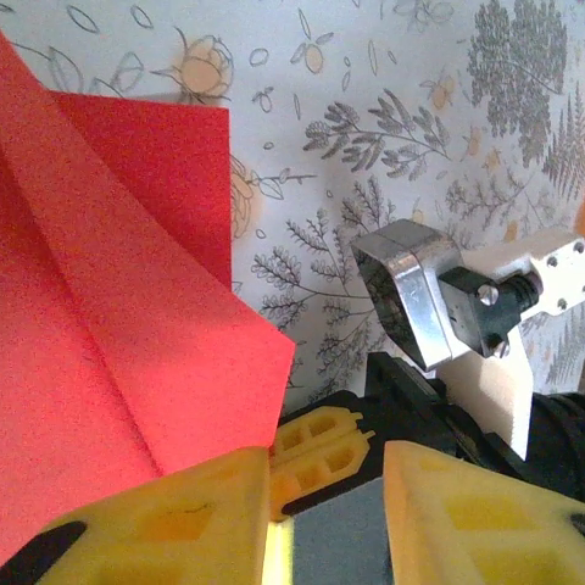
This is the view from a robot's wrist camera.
<question>how much further does the gripper need to advance to be level with the paper at x=57, y=306
a. 3.8 centimeters b. 1.9 centimeters</question>
<answer>a. 3.8 centimeters</answer>
<question>How far must the arm move sideways so the gripper is aligned with the paper at x=57, y=306?
a. right: 6.9 centimeters b. left: 6.9 centimeters</question>
<answer>b. left: 6.9 centimeters</answer>
